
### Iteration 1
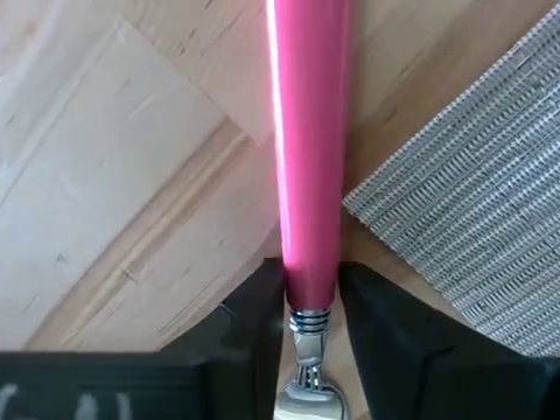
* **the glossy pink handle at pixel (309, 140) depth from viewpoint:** 77 mm
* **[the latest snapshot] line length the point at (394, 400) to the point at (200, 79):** 76 mm

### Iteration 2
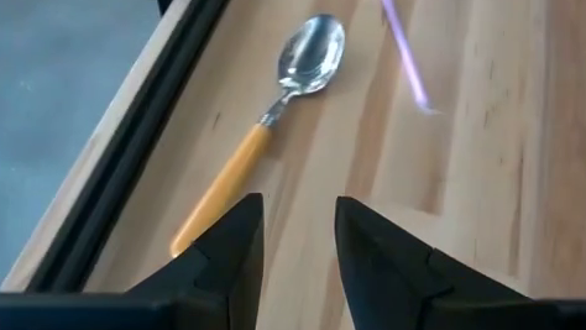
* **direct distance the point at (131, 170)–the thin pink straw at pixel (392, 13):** 223 mm

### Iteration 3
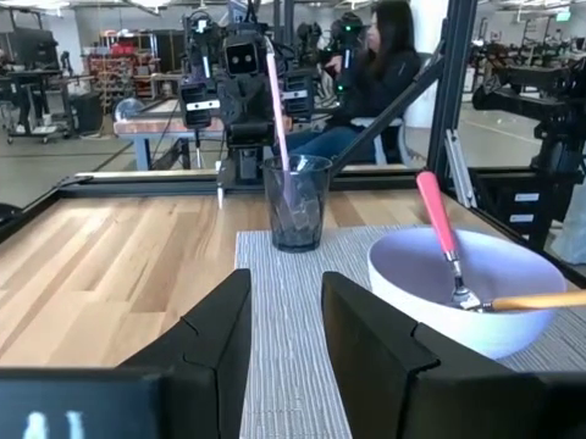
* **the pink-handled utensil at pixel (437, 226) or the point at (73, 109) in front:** The pink-handled utensil at pixel (437, 226)
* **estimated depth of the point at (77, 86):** 4491 mm
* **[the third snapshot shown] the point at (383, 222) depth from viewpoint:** 628 mm
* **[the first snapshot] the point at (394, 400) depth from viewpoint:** 70 mm
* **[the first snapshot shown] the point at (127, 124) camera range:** 88 mm
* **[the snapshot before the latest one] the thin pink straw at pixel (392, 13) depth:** 307 mm
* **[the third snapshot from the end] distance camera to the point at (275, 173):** 90 mm
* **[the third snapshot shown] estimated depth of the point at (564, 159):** 794 mm
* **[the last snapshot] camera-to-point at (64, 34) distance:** 4310 mm
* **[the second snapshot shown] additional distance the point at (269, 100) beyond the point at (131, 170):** 36 mm
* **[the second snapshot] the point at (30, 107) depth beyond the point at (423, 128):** 946 mm
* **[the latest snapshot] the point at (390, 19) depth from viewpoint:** 2242 mm
